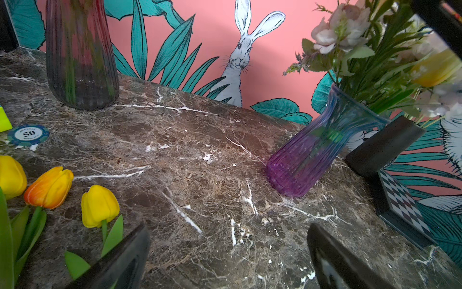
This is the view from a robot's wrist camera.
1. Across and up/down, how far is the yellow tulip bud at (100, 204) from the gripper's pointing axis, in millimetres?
146mm to the left / 58mm down
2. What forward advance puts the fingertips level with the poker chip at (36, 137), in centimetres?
~15.0cm
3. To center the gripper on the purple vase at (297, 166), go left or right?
right
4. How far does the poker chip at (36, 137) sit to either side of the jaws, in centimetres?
27.9cm to the left
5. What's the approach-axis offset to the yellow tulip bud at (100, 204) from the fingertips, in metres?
~0.073m
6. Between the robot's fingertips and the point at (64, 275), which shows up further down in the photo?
the point at (64, 275)
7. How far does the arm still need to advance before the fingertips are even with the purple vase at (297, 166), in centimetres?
~20.3cm
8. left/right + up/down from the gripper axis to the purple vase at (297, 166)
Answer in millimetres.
140mm to the right / 100mm down
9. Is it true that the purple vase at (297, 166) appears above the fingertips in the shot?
yes
